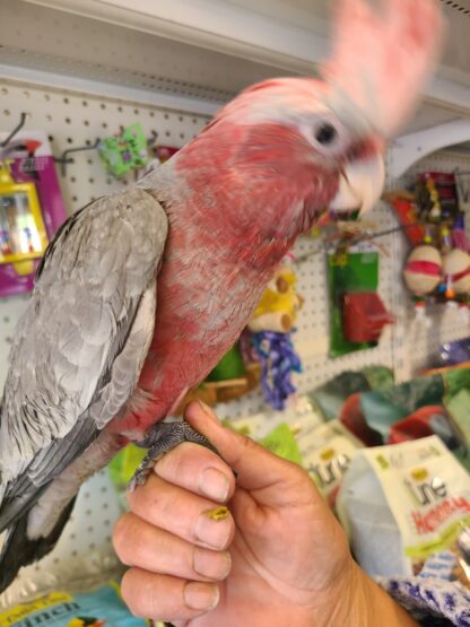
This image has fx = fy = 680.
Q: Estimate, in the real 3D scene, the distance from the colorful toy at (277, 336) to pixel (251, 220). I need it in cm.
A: 39.1cm
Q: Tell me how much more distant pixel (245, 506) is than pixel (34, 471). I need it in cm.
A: 7.7cm
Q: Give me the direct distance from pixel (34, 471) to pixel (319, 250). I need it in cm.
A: 55.3cm
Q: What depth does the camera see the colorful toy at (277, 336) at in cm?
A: 75.4cm
